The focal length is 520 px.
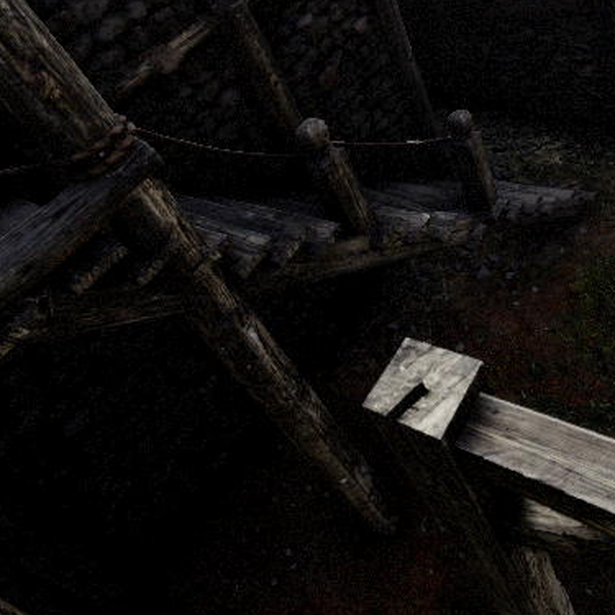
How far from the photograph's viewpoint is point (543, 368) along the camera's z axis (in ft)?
22.3

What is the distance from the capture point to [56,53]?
2727 mm

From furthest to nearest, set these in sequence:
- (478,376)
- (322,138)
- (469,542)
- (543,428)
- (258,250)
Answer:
1. (322,138)
2. (258,250)
3. (469,542)
4. (478,376)
5. (543,428)

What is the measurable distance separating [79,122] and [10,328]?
1184 millimetres

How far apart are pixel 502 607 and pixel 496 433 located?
1.99 meters

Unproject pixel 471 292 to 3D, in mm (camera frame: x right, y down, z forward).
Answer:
(2522, -275, 7940)

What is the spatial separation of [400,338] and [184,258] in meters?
4.90

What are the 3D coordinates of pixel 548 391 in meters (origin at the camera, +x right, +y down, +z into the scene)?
(3.04, 1.00, 6.65)

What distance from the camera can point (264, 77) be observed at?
5885 mm

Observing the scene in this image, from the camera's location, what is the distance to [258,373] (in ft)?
14.1

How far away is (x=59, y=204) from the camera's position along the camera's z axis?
3.01 metres

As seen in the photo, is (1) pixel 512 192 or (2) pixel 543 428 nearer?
(2) pixel 543 428

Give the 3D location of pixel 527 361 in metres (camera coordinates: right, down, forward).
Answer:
(2.95, 0.67, 7.02)

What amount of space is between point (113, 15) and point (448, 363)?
4922mm

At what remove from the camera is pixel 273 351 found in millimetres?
4327

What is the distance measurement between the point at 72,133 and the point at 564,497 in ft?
9.41

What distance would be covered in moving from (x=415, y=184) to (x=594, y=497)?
22.4 feet

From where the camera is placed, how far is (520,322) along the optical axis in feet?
24.3

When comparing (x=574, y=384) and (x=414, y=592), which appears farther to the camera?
(x=574, y=384)

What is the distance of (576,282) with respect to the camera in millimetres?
7281

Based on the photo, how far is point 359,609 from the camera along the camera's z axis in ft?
19.8

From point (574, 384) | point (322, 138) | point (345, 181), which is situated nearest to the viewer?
point (322, 138)

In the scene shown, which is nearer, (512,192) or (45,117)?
(45,117)
